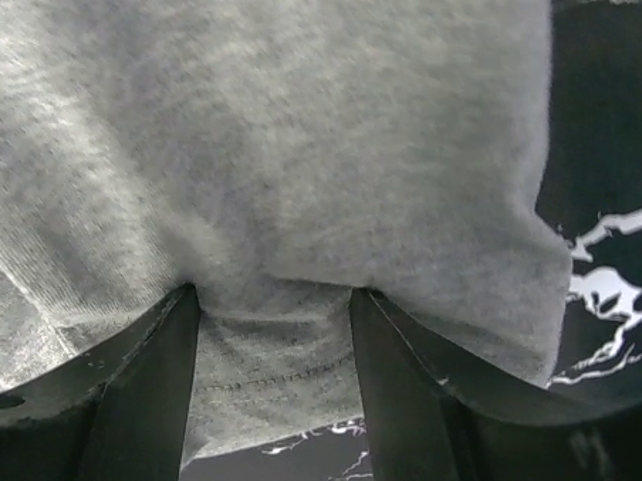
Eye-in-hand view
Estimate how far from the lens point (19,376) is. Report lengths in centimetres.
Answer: 14.7 centimetres
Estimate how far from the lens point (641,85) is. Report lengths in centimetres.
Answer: 11.6 centimetres
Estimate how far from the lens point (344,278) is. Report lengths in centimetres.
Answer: 13.8 centimetres
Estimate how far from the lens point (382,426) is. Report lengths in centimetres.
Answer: 10.4 centimetres
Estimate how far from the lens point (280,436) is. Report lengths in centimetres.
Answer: 18.1 centimetres
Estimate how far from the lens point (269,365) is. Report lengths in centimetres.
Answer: 16.0 centimetres
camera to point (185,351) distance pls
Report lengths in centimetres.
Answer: 12.7 centimetres
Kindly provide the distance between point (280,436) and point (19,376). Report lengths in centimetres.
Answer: 8.2 centimetres
